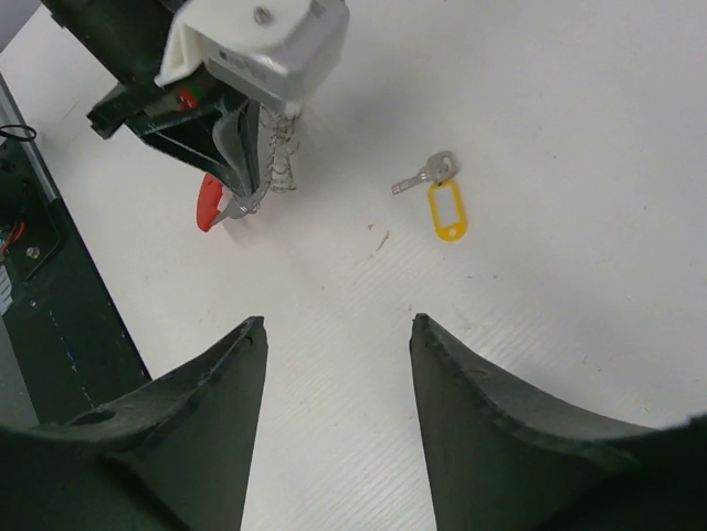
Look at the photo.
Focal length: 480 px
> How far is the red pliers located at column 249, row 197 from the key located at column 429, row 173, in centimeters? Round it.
14 centimeters
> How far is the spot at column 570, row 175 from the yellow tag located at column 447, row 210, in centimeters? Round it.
8 centimeters
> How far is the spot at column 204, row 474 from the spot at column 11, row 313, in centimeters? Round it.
55 centimeters
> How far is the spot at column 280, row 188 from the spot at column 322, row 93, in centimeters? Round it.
9 centimeters
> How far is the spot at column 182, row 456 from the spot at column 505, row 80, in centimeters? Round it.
36 centimeters
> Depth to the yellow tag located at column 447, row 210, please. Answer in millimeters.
351 millimeters
